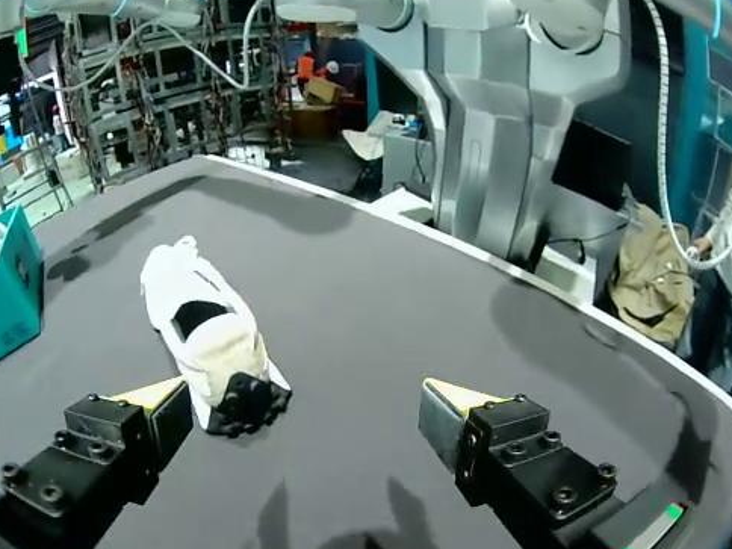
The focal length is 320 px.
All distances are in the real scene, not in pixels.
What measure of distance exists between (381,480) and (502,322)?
0.810 ft

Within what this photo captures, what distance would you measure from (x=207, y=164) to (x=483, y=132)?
80.7 centimetres

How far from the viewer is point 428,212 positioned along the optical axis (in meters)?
1.134

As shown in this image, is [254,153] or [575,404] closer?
[575,404]

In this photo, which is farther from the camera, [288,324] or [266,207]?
[266,207]

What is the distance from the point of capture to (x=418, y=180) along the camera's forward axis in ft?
4.266

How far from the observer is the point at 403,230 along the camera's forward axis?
21.84 inches

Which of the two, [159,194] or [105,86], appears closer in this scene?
[159,194]

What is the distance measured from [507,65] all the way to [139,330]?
2.405 feet

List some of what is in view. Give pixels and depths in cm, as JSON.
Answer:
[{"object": "beige shoe", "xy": [201, 331], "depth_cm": 19.6}]

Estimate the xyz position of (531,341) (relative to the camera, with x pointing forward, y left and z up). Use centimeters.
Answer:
(35.7, -21.0, -8.2)

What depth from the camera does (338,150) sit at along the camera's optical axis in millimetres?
3504

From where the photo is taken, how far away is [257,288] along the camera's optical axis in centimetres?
41.5

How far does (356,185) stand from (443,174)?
188.1 cm

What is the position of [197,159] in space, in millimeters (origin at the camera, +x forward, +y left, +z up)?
(942, 571, 401)

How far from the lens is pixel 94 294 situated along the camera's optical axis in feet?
1.230

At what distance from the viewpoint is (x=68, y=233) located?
0.529 metres

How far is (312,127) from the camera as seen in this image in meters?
3.771
